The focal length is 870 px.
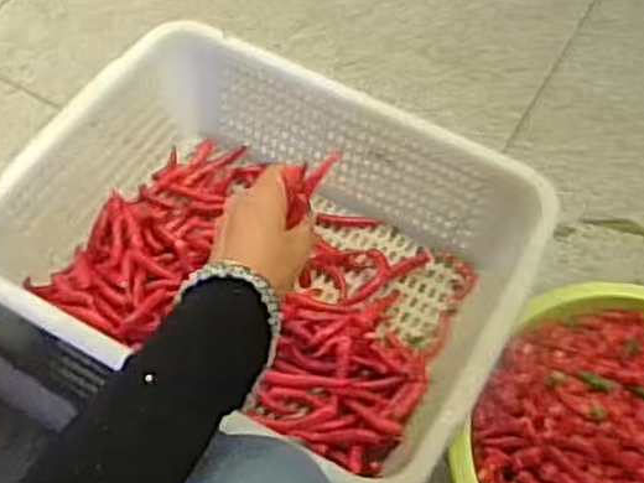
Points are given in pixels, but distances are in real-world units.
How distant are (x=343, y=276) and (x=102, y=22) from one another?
0.42 metres

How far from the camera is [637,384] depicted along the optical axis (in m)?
0.65

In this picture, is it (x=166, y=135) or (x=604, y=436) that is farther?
(x=166, y=135)

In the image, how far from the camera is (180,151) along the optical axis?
2.897 feet

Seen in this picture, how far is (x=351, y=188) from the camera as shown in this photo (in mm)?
844

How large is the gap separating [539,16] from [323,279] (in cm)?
42.9

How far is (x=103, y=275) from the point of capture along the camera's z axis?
0.78 metres

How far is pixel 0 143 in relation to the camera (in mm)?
893

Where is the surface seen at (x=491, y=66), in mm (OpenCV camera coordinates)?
(188, -195, 952)

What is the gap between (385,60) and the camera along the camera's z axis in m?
0.96

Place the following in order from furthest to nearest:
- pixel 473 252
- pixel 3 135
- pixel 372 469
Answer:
pixel 3 135 > pixel 473 252 > pixel 372 469

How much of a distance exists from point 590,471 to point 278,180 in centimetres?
30.4

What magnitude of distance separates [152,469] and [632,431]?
36.5 cm

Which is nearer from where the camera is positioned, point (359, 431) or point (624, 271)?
point (359, 431)

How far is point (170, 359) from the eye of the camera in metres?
0.46

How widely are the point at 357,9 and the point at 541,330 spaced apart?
18.83 inches

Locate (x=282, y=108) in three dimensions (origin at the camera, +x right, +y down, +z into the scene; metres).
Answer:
(-0.037, -0.128, 0.832)

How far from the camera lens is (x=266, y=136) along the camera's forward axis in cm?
85.8

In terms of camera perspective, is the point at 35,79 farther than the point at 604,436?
Yes

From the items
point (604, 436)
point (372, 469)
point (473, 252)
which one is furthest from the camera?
point (473, 252)

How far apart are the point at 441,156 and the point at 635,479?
0.32 meters

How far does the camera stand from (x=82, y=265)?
2.564 ft

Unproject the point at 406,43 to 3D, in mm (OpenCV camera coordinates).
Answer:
(96, -224, 972)
